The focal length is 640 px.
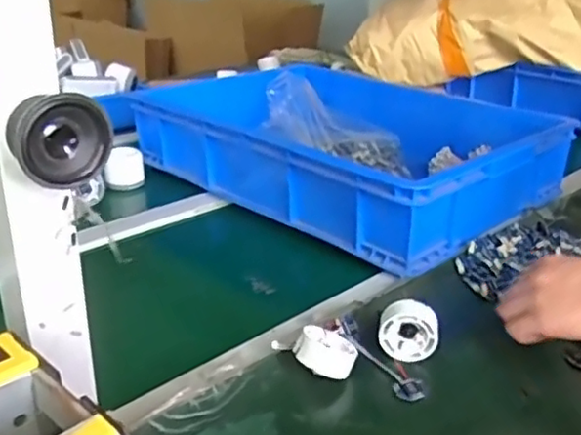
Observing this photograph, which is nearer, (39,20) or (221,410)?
(39,20)

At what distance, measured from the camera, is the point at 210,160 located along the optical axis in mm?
963

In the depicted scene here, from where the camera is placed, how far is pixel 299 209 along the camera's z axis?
83.8 centimetres

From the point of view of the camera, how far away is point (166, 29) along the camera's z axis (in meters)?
2.606

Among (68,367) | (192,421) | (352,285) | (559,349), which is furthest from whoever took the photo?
(352,285)

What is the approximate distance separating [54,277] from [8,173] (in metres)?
0.078

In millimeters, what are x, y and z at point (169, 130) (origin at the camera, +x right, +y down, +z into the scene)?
(-189, -137, 1011)

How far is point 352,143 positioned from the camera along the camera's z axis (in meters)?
0.989

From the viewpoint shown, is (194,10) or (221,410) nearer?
(221,410)

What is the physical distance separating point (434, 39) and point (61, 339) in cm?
110.2

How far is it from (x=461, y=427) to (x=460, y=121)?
66.2 centimetres

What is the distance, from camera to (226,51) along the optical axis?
254.0cm

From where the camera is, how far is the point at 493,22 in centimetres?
131.1

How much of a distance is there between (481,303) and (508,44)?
780 mm

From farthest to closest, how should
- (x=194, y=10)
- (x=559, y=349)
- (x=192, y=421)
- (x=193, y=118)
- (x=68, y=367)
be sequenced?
(x=194, y=10) > (x=193, y=118) > (x=559, y=349) > (x=192, y=421) > (x=68, y=367)

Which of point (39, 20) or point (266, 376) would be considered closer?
point (39, 20)

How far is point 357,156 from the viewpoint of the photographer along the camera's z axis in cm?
97.3

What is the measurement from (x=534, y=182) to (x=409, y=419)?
47.1 cm

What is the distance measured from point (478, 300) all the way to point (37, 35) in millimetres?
522

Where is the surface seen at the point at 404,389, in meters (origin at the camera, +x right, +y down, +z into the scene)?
(0.101, 0.153, 0.560)

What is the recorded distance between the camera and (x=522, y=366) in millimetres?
605

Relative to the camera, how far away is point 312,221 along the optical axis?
0.825m

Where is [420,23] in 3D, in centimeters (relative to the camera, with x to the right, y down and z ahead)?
(27.4, -40.8, 132.7)
